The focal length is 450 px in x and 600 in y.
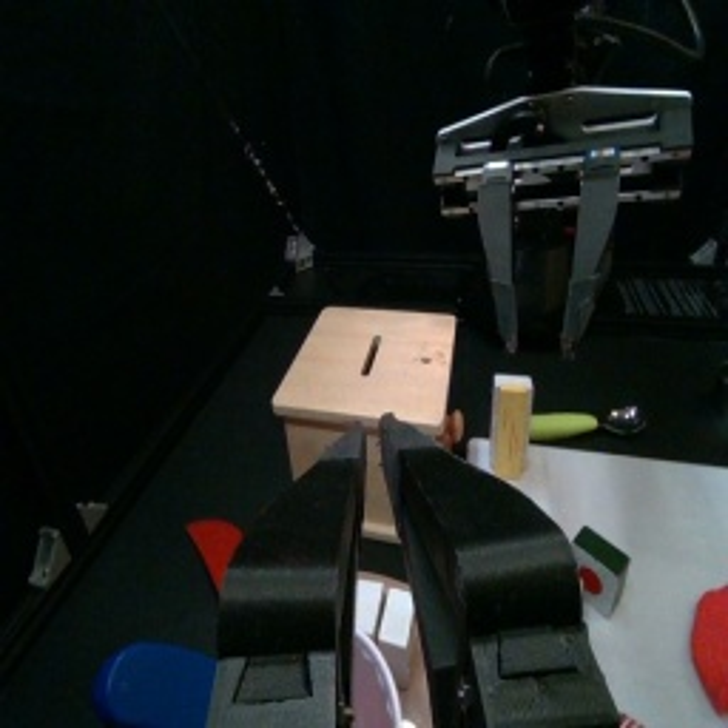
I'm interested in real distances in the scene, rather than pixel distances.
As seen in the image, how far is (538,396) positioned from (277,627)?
1.731ft

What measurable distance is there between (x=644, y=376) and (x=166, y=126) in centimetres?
64.0

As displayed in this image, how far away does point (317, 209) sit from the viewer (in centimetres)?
91.5

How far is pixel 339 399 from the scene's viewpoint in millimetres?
380

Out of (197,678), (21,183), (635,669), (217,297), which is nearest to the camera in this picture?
(197,678)

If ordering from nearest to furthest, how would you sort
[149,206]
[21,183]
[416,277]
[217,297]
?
[21,183] → [149,206] → [217,297] → [416,277]

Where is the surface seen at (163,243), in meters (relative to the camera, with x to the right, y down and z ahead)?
(-0.251, -0.116, 0.554)

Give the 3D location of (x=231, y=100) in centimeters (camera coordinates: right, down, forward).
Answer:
(-20.3, -30.5, 67.7)

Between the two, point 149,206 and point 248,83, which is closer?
point 149,206

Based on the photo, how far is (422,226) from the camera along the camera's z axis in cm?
87.1

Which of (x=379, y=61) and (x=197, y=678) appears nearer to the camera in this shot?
(x=197, y=678)

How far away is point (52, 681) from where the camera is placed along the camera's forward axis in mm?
355

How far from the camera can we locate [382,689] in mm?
211

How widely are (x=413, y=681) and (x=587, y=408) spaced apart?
13.13 inches

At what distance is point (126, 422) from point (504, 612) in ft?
1.723

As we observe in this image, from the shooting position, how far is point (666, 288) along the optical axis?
0.707 metres

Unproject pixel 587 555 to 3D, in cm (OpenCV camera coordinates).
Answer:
(16.8, 10.7, 33.3)

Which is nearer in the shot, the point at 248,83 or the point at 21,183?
the point at 21,183

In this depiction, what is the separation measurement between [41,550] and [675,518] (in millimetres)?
583

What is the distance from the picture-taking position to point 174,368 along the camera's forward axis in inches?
22.91

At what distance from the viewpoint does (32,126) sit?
394mm

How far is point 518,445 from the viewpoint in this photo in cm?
43.5

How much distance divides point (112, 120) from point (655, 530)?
0.617 m
